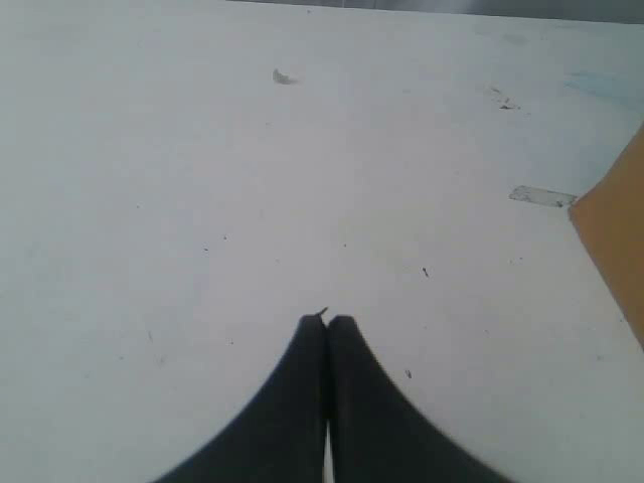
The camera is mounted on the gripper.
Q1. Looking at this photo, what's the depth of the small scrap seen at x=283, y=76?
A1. The camera is 0.497 metres from the small scrap seen at x=283, y=76.

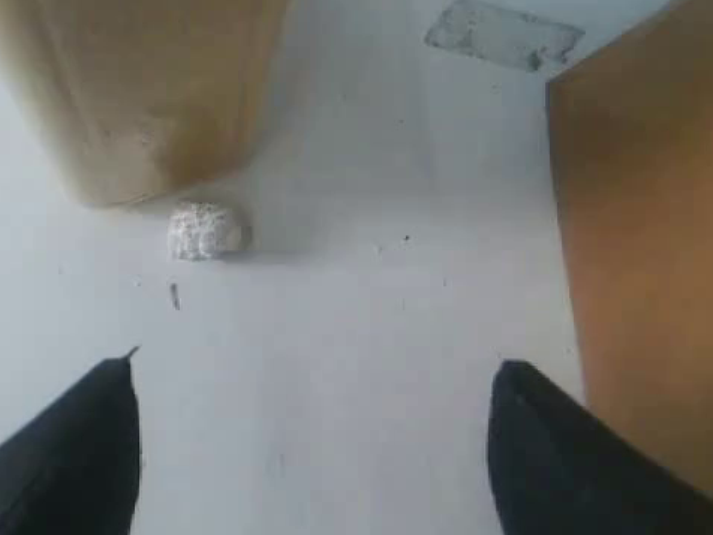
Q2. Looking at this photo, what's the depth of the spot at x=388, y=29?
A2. The camera is 0.234 metres from the spot at x=388, y=29.

